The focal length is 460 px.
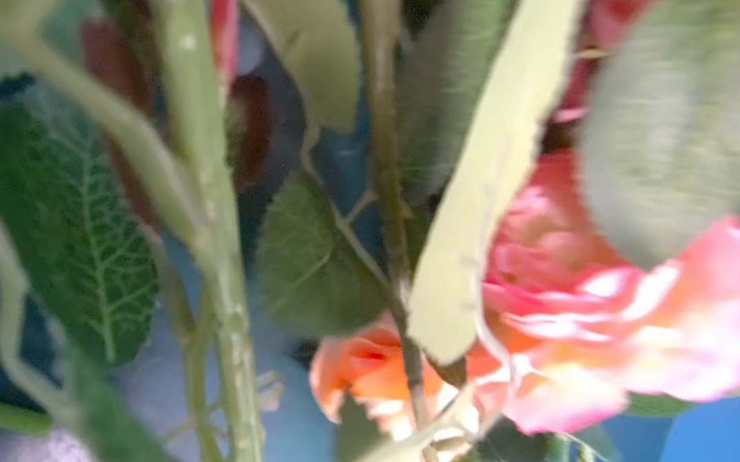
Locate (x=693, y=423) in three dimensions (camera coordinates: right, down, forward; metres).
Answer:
(0.336, 0.198, 0.582)

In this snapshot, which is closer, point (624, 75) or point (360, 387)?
point (624, 75)

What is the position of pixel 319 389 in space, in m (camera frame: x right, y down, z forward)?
(-0.017, 0.048, 0.144)

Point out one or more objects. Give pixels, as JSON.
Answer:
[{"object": "thick green rose stem", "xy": [225, 328]}]

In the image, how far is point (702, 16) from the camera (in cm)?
10.1

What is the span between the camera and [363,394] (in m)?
0.13

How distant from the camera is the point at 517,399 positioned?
117 millimetres

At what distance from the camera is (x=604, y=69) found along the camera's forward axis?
0.10 metres

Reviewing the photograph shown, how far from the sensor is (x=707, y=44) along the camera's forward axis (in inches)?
3.96

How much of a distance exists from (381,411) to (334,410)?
18 millimetres

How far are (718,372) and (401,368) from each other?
2.51 inches

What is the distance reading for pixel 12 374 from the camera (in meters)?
0.09

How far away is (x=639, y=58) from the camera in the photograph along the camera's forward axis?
0.327 ft

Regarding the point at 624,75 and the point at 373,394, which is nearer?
the point at 624,75

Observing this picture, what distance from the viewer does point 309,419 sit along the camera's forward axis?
6.07 inches

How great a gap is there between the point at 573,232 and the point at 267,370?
88 mm

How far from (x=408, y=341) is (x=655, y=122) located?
0.07 m
